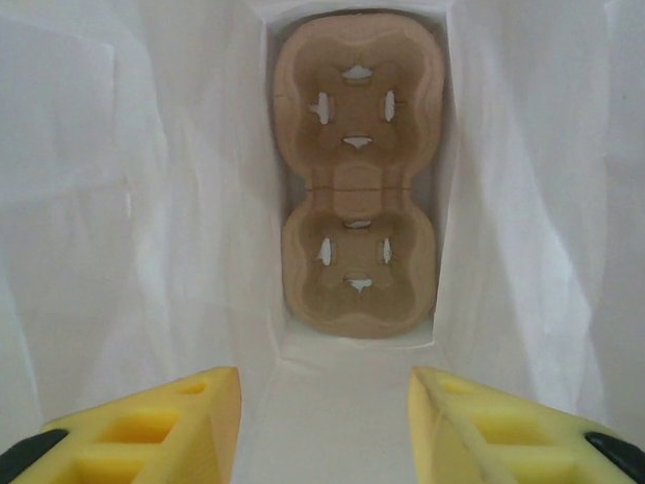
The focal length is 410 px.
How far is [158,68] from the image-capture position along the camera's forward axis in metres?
0.121

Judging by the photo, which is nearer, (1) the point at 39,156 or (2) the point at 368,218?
(1) the point at 39,156

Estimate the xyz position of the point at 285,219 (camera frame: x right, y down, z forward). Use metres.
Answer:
(-0.027, -0.017, 0.297)

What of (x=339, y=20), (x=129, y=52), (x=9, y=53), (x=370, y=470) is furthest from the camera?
(x=339, y=20)

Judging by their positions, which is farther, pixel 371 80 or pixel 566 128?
pixel 371 80

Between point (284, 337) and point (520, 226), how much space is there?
181mm

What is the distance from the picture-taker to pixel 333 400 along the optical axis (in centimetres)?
22.9

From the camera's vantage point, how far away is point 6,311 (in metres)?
0.071

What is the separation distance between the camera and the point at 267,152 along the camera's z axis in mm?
256

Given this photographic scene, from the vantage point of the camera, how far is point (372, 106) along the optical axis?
300 millimetres

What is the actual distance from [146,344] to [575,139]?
0.441 feet

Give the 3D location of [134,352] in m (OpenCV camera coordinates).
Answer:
(-0.053, 0.031, 0.113)

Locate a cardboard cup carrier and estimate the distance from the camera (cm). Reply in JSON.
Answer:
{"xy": [357, 169], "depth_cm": 27.3}

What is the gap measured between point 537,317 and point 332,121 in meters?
0.211

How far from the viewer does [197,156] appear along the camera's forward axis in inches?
5.98

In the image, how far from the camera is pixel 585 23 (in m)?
0.102

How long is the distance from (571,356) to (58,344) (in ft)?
0.440

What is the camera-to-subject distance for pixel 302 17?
253mm
